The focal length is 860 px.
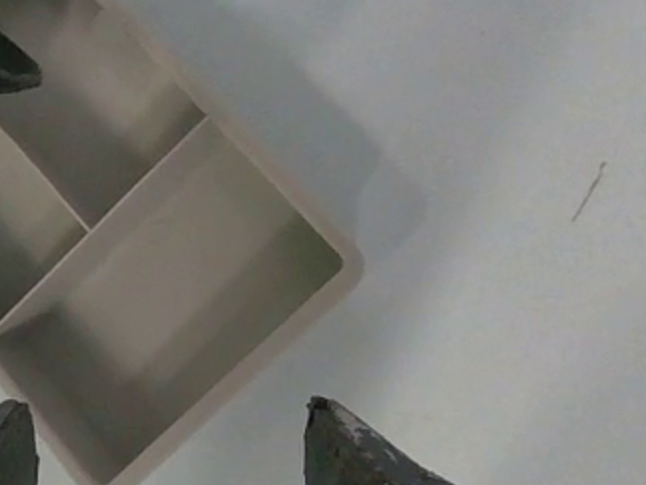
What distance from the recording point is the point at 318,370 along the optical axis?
35.7 cm

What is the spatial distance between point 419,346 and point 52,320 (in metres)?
0.160

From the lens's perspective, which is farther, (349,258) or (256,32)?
(256,32)

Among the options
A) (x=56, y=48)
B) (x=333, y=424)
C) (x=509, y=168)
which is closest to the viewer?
(x=333, y=424)

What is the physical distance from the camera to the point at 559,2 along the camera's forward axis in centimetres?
36.6

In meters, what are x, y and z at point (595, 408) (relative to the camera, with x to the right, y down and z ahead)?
(0.101, 0.064, 0.344)

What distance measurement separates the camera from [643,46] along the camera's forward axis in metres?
0.360

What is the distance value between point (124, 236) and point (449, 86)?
0.149m

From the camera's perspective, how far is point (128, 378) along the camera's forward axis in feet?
1.197

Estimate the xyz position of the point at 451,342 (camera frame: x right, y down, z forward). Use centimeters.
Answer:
(4.9, 4.0, 35.3)

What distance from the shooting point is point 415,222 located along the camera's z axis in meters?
0.360

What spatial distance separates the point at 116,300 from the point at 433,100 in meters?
0.157

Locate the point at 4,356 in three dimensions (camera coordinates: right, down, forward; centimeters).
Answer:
(-13.6, 4.8, 34.9)

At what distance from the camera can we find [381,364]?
1.162 feet

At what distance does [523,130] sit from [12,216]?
22.2cm

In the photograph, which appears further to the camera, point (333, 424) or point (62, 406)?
point (62, 406)

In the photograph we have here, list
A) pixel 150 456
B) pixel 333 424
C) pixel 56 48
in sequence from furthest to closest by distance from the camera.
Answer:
pixel 56 48 → pixel 150 456 → pixel 333 424

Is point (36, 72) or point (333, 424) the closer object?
point (333, 424)

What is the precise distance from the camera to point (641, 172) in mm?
354

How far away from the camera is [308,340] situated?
35.9cm

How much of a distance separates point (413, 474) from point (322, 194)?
263mm

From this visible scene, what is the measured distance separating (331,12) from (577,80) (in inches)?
3.99

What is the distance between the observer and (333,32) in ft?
1.231
